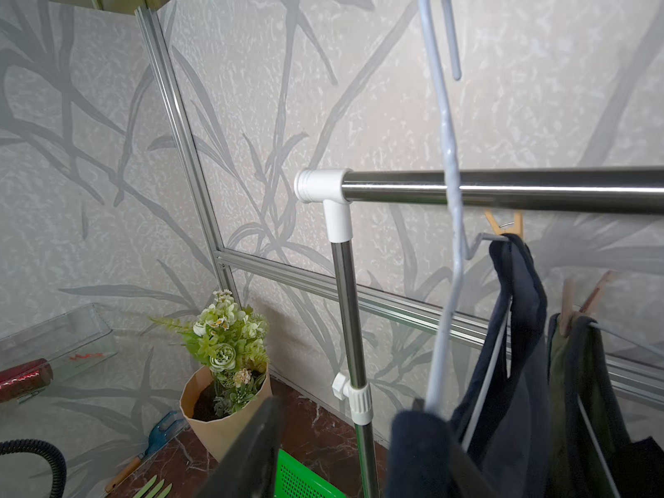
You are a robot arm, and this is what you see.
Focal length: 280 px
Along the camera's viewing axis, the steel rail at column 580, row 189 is 131 millimetres out.
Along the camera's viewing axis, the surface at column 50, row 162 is 576 millimetres out.
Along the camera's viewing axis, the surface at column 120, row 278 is 689 millimetres out.
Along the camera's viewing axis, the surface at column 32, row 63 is 541 millimetres out.
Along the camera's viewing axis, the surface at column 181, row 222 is 775 millimetres out.
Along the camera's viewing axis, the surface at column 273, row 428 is 81 millimetres out.
